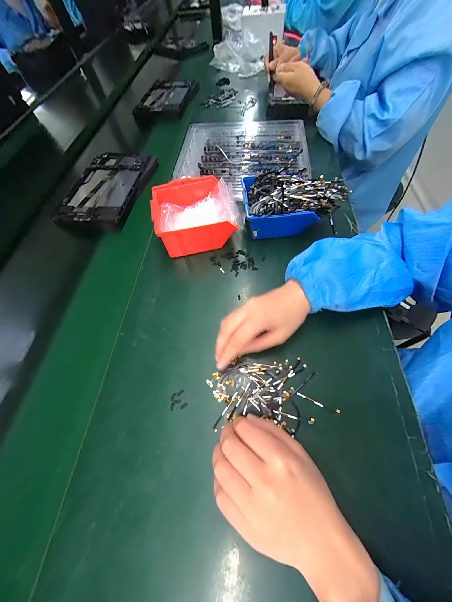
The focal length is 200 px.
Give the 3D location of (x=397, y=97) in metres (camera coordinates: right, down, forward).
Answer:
(0.353, -0.418, 0.421)

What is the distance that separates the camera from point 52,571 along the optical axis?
7.88 inches

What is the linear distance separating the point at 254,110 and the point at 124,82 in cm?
121.8

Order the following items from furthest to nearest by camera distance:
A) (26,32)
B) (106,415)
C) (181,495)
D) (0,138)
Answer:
(26,32) > (0,138) > (106,415) > (181,495)

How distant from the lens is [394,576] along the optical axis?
186 millimetres

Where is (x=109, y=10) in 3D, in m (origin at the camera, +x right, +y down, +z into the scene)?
(-0.534, -1.338, 0.941)

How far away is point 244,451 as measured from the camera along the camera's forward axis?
0.180 metres

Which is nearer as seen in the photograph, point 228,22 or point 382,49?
point 382,49

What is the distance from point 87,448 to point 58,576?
0.334 feet

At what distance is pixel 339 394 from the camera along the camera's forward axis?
256 millimetres

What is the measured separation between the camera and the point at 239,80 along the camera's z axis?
69.9 cm

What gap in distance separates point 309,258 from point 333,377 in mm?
160

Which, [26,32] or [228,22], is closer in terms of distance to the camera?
[228,22]

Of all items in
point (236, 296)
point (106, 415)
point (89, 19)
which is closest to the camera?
point (106, 415)

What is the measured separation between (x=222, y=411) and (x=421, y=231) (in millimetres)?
343

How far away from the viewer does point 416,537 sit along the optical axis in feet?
0.650

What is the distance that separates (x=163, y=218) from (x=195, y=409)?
0.308 metres

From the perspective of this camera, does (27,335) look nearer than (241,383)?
No

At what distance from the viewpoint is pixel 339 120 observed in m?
0.475

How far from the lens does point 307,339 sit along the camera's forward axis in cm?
28.9

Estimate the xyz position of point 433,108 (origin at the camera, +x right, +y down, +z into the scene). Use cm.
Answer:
(44.2, -40.9, 43.5)

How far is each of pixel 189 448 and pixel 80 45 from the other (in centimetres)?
163.6

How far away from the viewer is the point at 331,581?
0.147m
